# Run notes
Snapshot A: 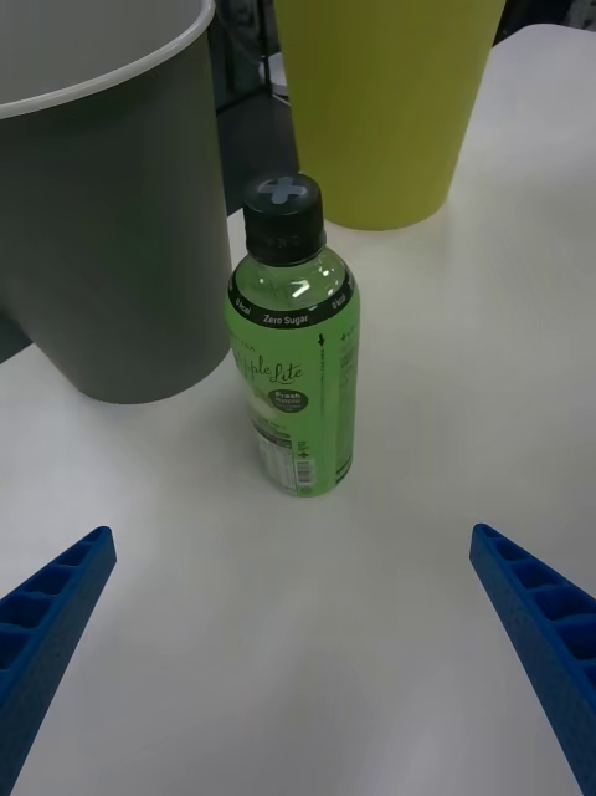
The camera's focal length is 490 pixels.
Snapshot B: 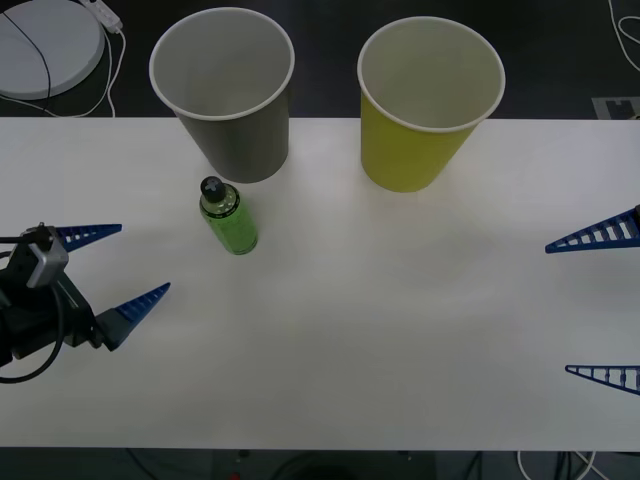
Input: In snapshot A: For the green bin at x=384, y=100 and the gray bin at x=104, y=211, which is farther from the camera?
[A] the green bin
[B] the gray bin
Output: [A] the green bin
